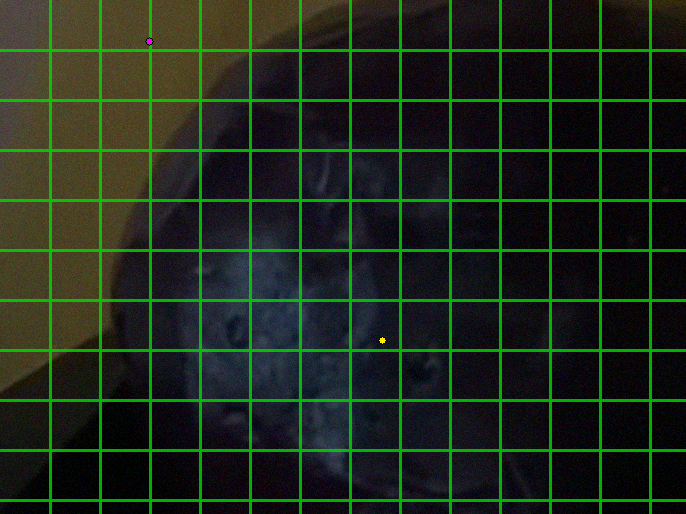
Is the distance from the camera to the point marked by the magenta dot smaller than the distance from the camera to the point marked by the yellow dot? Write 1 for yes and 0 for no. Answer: 0
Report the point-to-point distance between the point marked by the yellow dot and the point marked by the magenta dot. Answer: about 6.4 in
